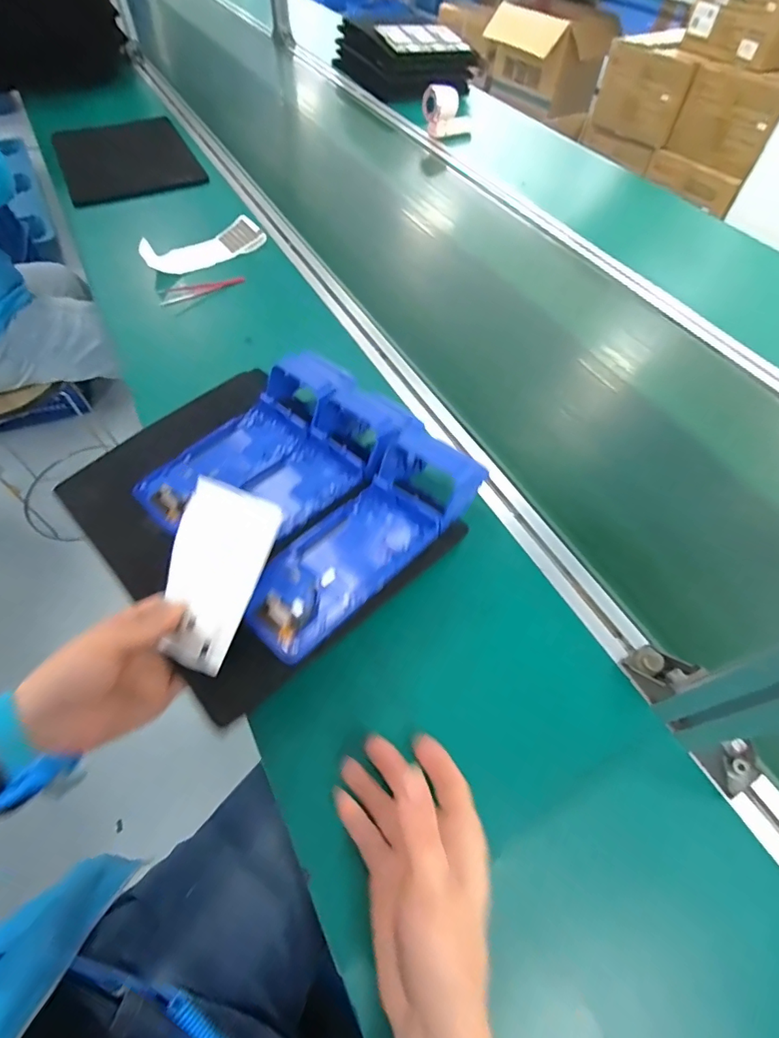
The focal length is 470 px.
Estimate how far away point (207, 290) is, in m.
0.73
